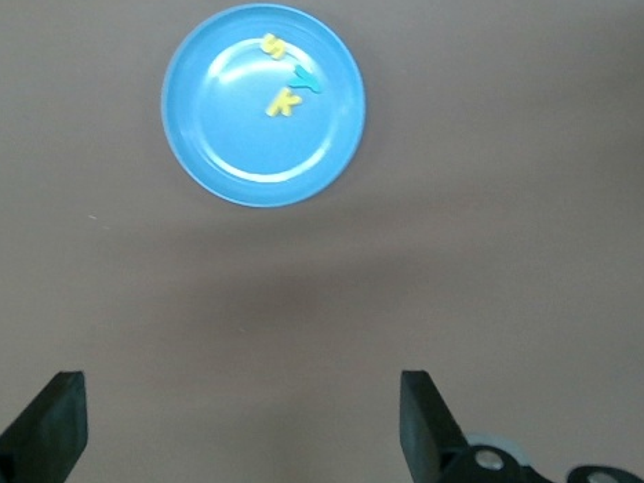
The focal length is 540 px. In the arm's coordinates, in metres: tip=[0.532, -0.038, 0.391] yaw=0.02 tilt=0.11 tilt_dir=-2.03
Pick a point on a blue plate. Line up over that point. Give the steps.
Blue plate: at (264, 106)
Spot straight below the gripper: (288, 170)
Error right in the picture: about -0.024 m
Error up in the picture: about 0.064 m
Picture right, in the arm's axes = (cos(yaw), sin(yaw)) = (cos(0.02), sin(0.02)) = (1.000, 0.020)
Picture up, in the arm's axes = (-sin(yaw), cos(yaw)) = (-0.020, 1.000)
Move = error right * picture right + error up * picture up = -0.024 * (1.000, 0.020) + 0.064 * (-0.020, 1.000) = (-0.025, 0.064) m
New position = tip + move = (0.532, -0.038) + (-0.025, 0.064) = (0.507, 0.026) m
Distance to move = sqrt((-0.025)^2 + 0.064^2) = 0.069 m
Lined up to begin with (within 0.02 m)? 0.069 >= 0.02, so no
